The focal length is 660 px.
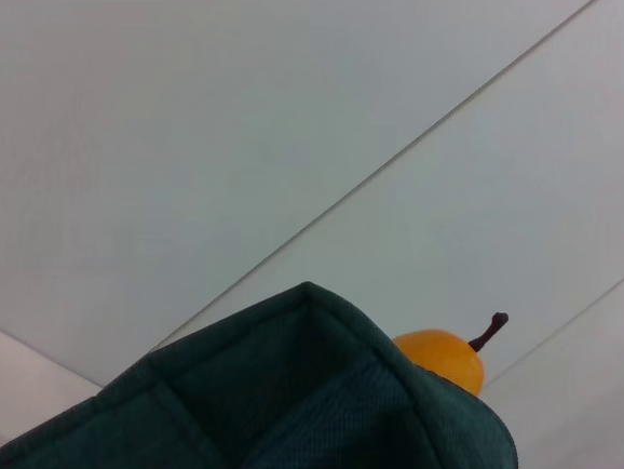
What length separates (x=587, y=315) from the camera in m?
0.75

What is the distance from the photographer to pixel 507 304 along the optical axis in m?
0.66

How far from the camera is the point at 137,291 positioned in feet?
1.45

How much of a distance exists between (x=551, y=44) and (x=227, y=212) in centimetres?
26.1

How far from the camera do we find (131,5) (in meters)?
0.34

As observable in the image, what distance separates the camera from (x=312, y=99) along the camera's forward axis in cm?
41.6

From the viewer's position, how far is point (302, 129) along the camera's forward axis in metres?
0.42

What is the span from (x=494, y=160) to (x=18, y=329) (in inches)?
14.45

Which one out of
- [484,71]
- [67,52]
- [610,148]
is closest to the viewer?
[67,52]

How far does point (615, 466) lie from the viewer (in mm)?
1111

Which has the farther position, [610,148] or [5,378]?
[610,148]

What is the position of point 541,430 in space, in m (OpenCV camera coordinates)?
(0.305, 0.261, 0.885)

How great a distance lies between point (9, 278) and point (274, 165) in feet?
0.58

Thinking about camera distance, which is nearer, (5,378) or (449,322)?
(5,378)

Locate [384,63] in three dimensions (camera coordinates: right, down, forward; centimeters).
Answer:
(4.7, -11.0, 42.4)

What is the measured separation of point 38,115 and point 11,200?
0.175ft

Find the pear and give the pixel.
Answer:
(445,357)

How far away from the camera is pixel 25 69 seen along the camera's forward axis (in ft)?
1.09
